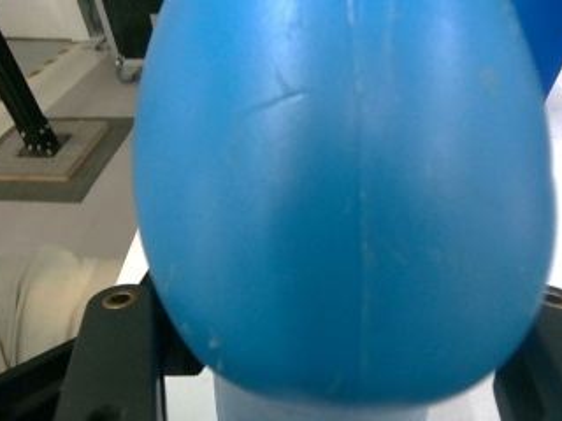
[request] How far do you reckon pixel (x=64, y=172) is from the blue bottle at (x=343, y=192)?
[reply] ~152.8 centimetres
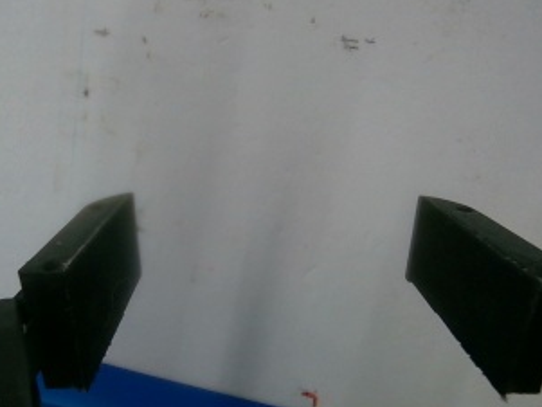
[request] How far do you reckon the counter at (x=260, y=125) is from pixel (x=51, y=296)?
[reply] ~14.7 centimetres
